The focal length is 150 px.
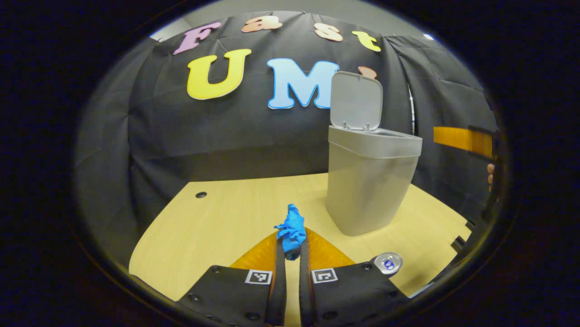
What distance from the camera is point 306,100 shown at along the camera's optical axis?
2.138 ft

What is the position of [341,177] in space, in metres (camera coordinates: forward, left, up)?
(0.356, -0.135, -0.032)

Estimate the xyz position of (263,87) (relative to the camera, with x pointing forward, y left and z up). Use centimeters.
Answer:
(58.3, 12.4, 42.7)

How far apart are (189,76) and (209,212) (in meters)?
0.731

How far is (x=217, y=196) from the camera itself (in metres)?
0.580

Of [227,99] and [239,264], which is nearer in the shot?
[239,264]

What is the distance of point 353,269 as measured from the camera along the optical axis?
0.189 feet

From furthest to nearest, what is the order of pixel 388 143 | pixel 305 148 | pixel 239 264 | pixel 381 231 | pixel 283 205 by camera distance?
pixel 305 148, pixel 283 205, pixel 381 231, pixel 388 143, pixel 239 264

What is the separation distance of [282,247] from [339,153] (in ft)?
1.004

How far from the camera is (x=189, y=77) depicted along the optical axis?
447mm

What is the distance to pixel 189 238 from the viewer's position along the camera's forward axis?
317mm

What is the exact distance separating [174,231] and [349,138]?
0.613 meters

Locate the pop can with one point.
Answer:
[388,264]

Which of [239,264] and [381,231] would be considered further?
[381,231]

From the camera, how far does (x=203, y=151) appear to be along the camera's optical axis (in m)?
0.630

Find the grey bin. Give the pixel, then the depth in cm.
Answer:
(369, 190), 27.2 cm

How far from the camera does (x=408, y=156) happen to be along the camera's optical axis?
0.831 ft

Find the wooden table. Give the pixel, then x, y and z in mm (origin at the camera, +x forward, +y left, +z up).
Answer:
(217, 227), at (390, 232, -222)

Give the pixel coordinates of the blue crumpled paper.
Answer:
(291, 227)

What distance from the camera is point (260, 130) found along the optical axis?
0.661 metres

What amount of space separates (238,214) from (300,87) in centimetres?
69.7
